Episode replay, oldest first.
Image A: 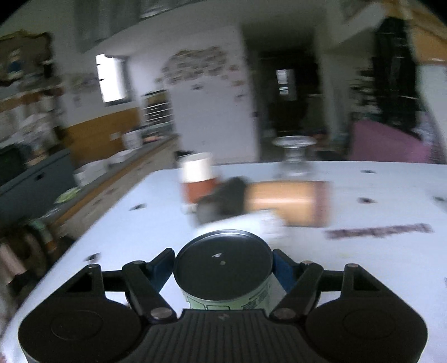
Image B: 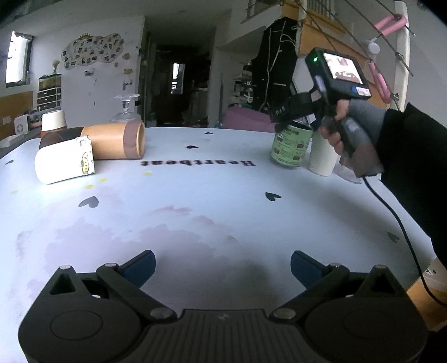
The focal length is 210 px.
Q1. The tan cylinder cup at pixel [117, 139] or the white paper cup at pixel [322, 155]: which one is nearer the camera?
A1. The tan cylinder cup

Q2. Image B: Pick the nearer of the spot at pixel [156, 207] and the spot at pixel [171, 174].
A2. The spot at pixel [156, 207]

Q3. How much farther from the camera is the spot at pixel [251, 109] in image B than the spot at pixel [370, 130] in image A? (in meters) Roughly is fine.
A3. 0.4 m

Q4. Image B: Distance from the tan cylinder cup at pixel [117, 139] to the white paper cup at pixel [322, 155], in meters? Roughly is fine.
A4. About 0.4 m

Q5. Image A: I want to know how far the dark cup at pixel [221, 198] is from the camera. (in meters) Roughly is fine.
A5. About 0.3 m

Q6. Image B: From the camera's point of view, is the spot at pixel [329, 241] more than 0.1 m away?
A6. Yes

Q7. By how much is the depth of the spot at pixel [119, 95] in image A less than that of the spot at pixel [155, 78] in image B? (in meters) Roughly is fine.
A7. 1.2 m

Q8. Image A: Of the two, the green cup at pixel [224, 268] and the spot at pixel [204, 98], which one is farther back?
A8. The spot at pixel [204, 98]

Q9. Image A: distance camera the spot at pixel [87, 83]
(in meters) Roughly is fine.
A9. About 1.7 m

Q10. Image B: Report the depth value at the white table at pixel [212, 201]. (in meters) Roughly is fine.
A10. About 0.3 m

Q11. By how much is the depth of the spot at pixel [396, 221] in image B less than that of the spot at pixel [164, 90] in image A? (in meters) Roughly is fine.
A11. 2.3 m

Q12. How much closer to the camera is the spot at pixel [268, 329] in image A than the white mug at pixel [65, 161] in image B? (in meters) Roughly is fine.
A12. 0.2 m

